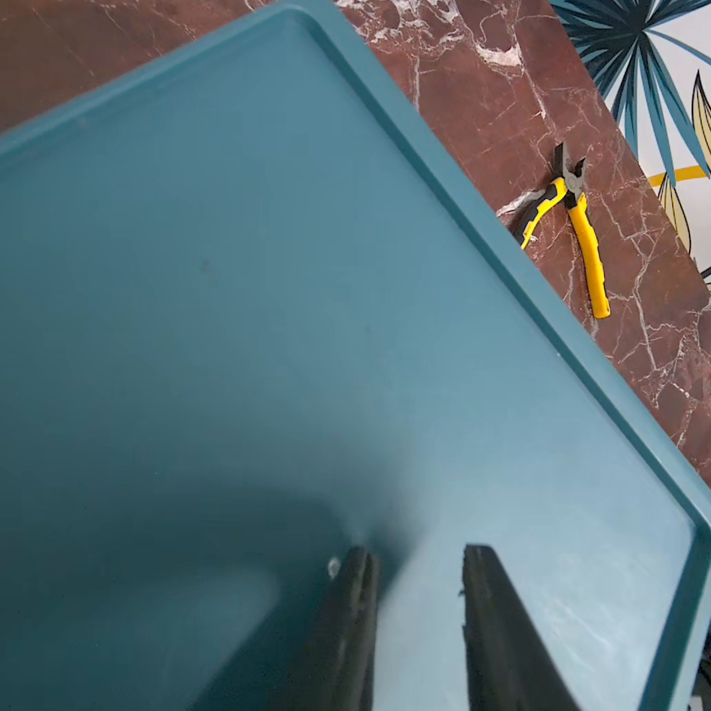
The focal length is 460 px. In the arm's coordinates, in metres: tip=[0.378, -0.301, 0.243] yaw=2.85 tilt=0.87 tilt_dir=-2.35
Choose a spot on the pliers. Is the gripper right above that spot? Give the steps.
Pliers: at (568, 185)
Spot straight below the gripper: (385, 550)
Error right in the image ≈ 0.295 m
Error up in the image ≈ 0.262 m
Image right, in the arm's axes = (cos(yaw), sin(yaw)) = (cos(2.85), sin(2.85)) = (-0.958, 0.287)
Image up, in the arm's axes = (-sin(yaw), cos(yaw)) = (-0.287, -0.958)
Move = error right * image right + error up * image up = 0.295 * (-0.958, 0.287) + 0.262 * (-0.287, -0.958) = (-0.358, -0.166) m
Goal = tip + move = (0.378, -0.301) + (-0.358, -0.166) = (0.020, -0.467) m
Length of the move = sqrt((-0.358)^2 + (-0.166)^2) = 0.395 m
Lined up (within 0.02 m)? 0.395 >= 0.02, so no
